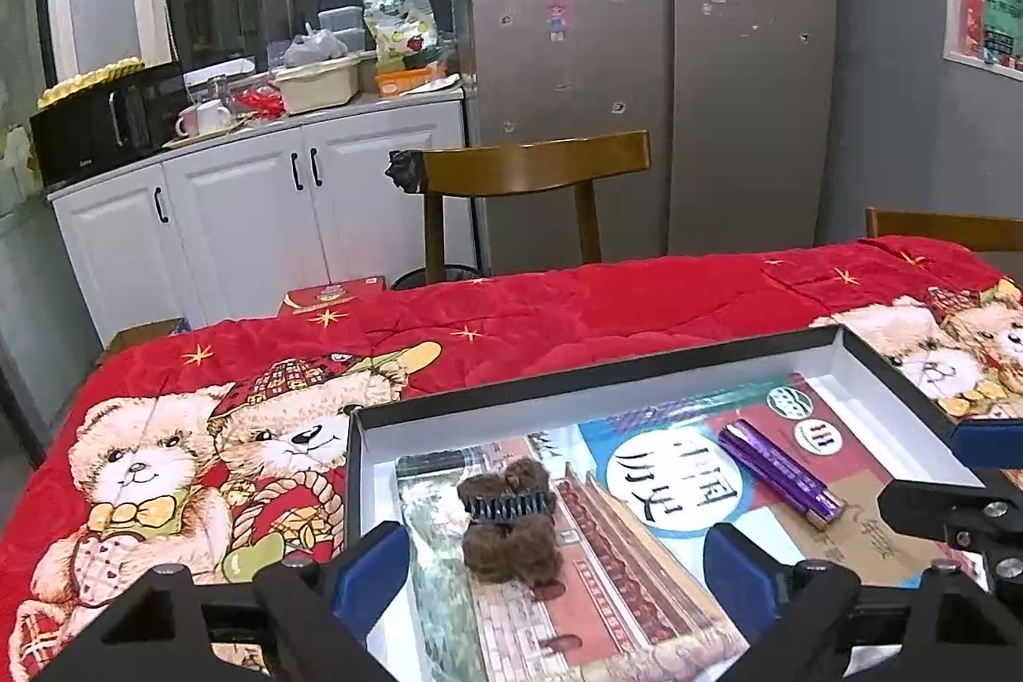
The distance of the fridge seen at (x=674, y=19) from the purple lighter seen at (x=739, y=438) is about 118.9 cm.
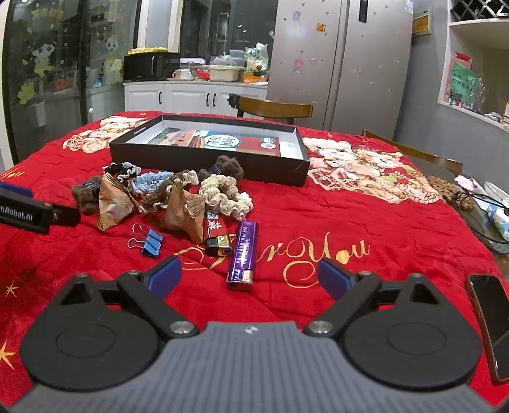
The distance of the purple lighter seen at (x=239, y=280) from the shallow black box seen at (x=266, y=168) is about 19.1 cm.
